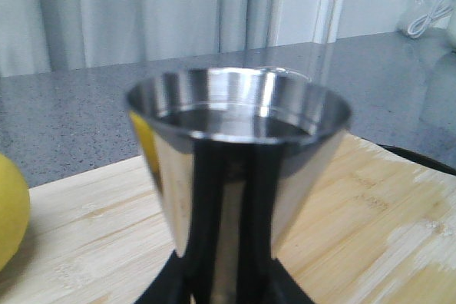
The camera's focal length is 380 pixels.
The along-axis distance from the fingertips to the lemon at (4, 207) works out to 0.05 metres.
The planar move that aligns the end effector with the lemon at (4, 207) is 0.09 metres to the left and 0.00 metres up.
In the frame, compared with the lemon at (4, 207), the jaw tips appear lower.
